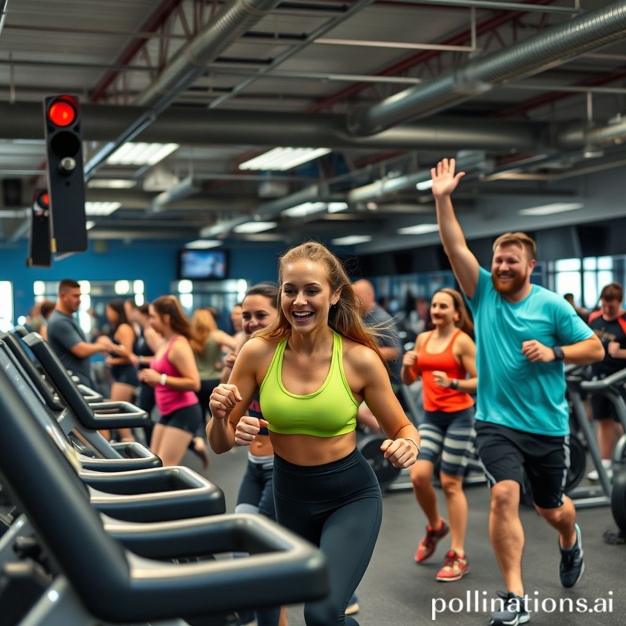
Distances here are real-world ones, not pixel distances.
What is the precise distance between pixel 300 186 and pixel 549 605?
38.6ft

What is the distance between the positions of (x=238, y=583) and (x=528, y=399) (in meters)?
2.81

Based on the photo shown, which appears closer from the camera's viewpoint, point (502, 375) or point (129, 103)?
point (502, 375)

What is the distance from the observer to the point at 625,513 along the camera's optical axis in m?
4.70

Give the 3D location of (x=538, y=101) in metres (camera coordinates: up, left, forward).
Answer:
(2.46, -2.63, 10.02)

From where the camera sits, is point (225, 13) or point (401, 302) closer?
point (225, 13)

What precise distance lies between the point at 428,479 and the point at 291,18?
4.22 metres

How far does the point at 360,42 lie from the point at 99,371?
8.02 metres

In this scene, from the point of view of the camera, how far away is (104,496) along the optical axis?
4.75 ft

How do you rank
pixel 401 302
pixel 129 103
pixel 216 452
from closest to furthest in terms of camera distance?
pixel 216 452 → pixel 129 103 → pixel 401 302

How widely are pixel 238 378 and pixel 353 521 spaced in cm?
54

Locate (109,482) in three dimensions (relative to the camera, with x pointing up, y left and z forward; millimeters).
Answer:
(-323, 389, 1643)

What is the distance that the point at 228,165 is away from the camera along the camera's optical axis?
1387 cm

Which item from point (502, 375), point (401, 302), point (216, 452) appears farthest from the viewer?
point (401, 302)

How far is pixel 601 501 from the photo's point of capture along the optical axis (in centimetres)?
582

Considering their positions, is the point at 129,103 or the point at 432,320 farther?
the point at 129,103

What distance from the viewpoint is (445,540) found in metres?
5.15

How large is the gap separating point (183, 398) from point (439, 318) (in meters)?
1.69

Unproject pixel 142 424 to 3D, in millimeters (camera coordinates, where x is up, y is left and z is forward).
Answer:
(-417, 637, 3215)

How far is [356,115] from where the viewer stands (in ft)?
26.6

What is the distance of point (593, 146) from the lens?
28.5 feet

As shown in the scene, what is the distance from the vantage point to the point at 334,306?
8.73ft

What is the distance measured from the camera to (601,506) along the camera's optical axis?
582 cm
